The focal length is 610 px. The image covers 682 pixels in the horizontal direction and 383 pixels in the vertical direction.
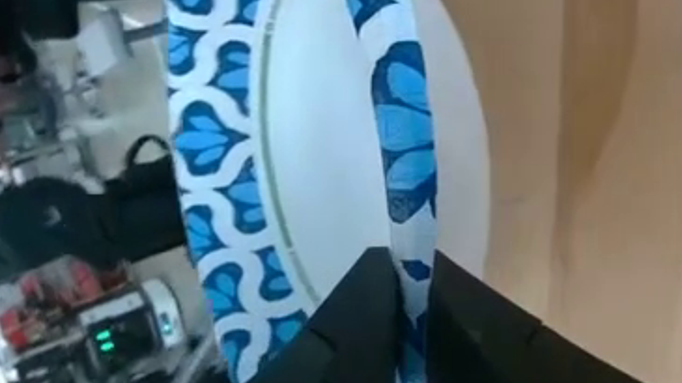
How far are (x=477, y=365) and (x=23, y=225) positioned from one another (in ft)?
1.41

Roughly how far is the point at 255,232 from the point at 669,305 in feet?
0.45

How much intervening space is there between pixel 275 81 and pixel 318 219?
5.1cm

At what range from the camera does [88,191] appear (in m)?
0.46

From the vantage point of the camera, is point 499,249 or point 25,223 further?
point 25,223

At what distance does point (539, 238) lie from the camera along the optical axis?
20.4 centimetres

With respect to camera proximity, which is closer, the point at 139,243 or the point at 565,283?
the point at 565,283

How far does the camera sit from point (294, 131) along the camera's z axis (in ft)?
0.70

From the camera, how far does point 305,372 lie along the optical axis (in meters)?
0.06

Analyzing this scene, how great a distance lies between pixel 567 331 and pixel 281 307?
0.10 meters

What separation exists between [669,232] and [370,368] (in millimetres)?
128

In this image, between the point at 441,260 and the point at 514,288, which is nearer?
the point at 441,260

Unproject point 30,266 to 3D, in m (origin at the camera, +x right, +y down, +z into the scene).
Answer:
(-0.219, 0.053, 0.438)

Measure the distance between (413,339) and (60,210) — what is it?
40.7cm

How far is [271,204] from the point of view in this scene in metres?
0.23

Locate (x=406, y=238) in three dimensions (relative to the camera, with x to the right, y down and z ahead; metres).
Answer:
(0.010, 0.007, 0.090)

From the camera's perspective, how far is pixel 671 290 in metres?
0.17

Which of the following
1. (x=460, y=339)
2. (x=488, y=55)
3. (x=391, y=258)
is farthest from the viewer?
(x=488, y=55)

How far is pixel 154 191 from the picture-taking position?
1.577ft

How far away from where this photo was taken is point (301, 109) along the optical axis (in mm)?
207

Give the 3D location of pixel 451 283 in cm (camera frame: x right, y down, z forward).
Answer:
(1.6, 1.3, 8.9)

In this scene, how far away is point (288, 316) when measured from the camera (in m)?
0.22

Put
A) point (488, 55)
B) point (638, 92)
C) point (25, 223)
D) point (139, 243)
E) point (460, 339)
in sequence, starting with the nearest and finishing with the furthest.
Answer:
1. point (460, 339)
2. point (638, 92)
3. point (488, 55)
4. point (25, 223)
5. point (139, 243)
